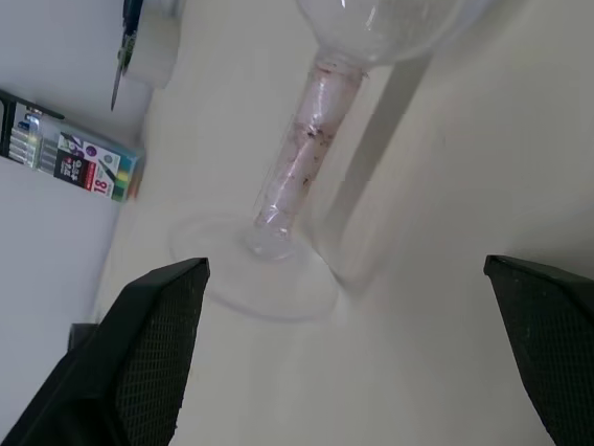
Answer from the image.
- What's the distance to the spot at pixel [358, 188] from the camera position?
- about 16.6 centimeters
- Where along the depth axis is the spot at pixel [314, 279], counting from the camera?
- about 18.4 centimeters
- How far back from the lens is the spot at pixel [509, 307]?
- about 8.8 centimeters
